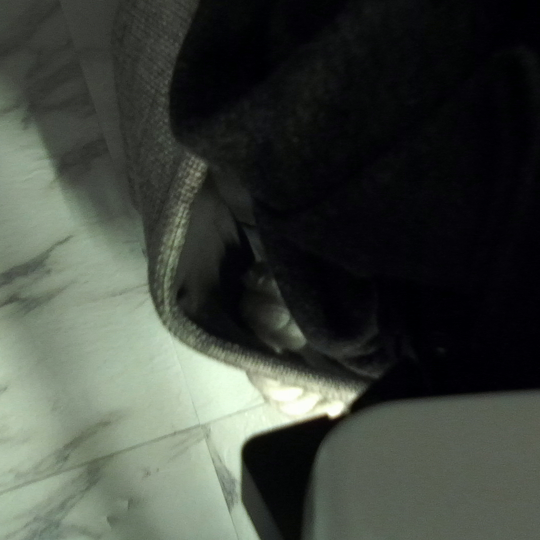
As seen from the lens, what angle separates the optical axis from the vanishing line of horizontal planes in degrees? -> 62
